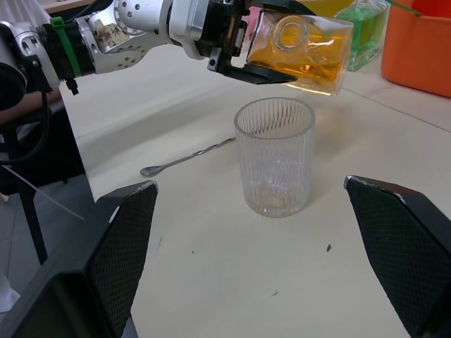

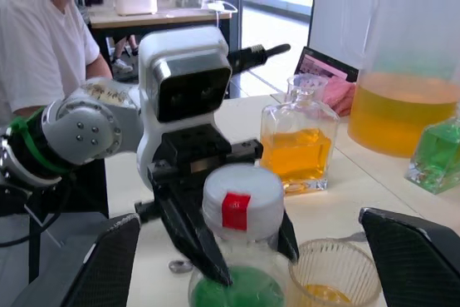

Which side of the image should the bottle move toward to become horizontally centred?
left
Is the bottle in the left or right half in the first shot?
right
